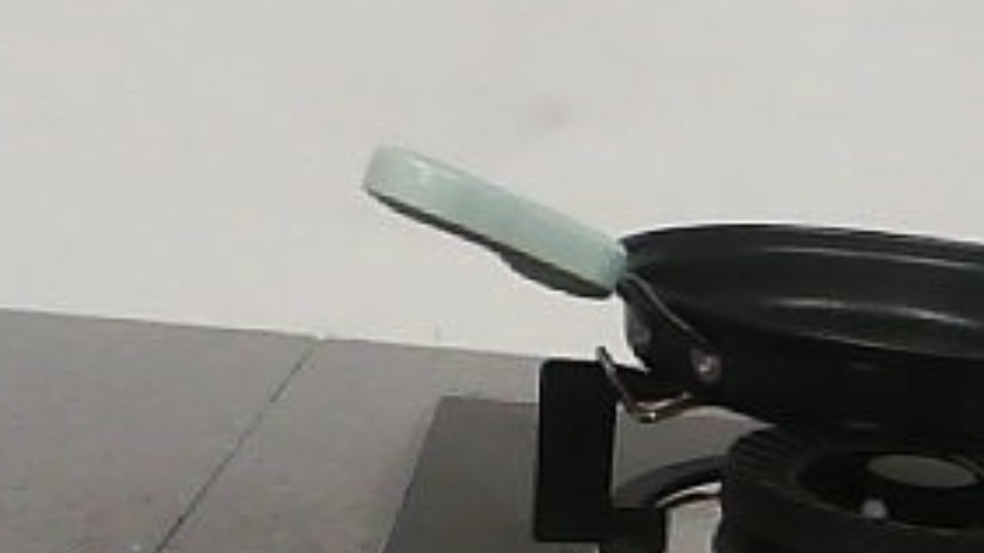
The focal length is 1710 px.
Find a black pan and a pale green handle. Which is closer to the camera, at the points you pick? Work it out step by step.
Black pan: pixel (950, 316), depth ≈ 51.6 cm
Pale green handle: pixel (562, 253), depth ≈ 37.0 cm
Comparison: 37.0 < 51.6
Closer to the camera: pale green handle
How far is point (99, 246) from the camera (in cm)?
72.1
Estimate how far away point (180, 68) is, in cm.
69.9
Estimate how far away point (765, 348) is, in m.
0.40
